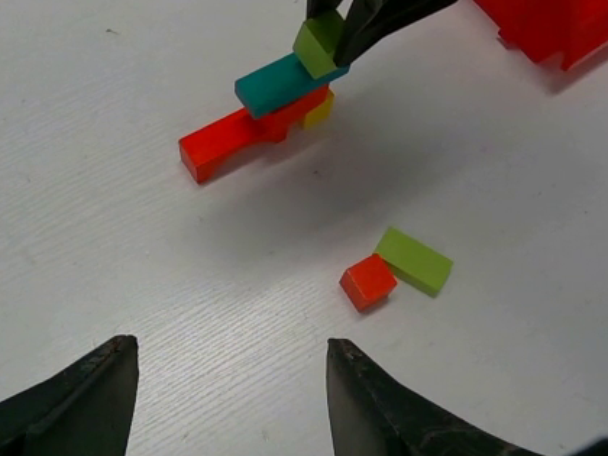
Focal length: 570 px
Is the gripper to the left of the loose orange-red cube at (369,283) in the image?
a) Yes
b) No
a)

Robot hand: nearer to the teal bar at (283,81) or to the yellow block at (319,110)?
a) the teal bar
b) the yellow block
a)

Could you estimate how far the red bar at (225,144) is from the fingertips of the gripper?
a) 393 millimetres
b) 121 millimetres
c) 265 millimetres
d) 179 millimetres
c)

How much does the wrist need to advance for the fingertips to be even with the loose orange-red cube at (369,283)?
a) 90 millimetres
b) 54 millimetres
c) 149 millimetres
c)

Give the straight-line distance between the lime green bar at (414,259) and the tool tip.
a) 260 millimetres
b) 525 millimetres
a)

